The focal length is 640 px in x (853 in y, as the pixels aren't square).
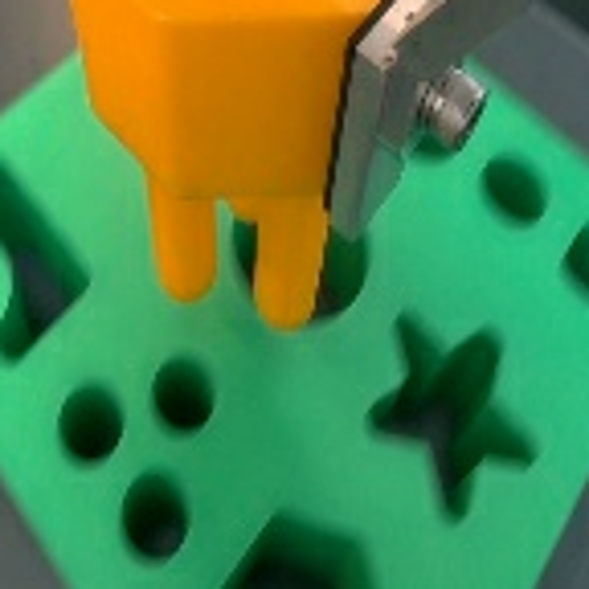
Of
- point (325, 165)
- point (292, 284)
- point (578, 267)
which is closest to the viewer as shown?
point (325, 165)

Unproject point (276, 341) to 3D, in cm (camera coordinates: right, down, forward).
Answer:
(-0.7, 1.2, 23.2)

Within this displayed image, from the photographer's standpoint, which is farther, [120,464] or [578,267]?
[578,267]

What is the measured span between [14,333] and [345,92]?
0.17 m

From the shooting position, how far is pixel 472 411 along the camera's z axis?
0.844 ft

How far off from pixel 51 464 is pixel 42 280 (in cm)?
8.7

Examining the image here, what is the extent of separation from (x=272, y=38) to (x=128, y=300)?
0.452ft

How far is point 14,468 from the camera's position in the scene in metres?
0.20

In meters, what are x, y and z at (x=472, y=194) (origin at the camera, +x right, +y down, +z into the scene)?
(0.072, -0.031, 0.269)

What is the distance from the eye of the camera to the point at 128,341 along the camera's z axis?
22.4 cm

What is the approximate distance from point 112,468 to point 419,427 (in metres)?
0.13

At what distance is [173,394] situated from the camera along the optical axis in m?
0.24

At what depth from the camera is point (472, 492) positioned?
0.22 meters

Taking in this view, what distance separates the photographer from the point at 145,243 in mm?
239

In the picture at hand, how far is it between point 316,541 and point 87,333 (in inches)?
3.75

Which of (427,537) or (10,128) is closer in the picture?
(427,537)

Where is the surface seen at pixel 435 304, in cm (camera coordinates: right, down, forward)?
(5.2, 0.2, 24.7)

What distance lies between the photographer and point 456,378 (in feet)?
0.88

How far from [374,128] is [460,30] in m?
0.02

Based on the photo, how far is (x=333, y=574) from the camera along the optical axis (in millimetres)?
243

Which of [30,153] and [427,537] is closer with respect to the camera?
[427,537]

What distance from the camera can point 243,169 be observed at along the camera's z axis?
132 millimetres

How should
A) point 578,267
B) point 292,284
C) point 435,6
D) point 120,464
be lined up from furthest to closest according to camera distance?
point 578,267 → point 120,464 → point 292,284 → point 435,6
